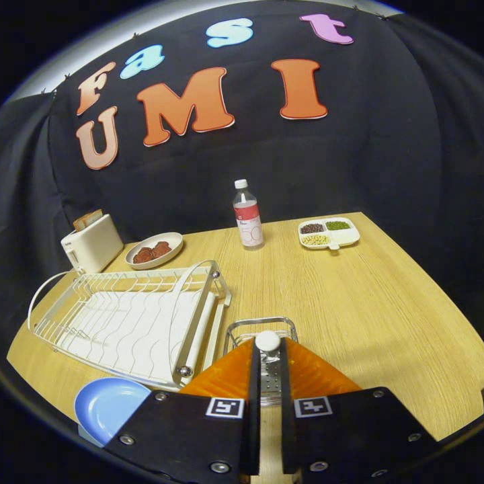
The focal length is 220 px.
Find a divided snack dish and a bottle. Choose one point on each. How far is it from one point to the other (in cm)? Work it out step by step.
Divided snack dish: at (337, 237), depth ≈ 50.6 cm
Bottle: at (245, 204), depth ≈ 48.9 cm
Offset across the image ≈ 23.5 cm
Depth offset = 50.6 - 48.9 = 1.7 cm
Straight-line distance = √(offset across the image² + depth offset²) = √(23.5² + 1.7²) = 23.6 cm
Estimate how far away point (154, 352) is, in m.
0.266
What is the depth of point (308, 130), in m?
0.571
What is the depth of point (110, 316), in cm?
34.2
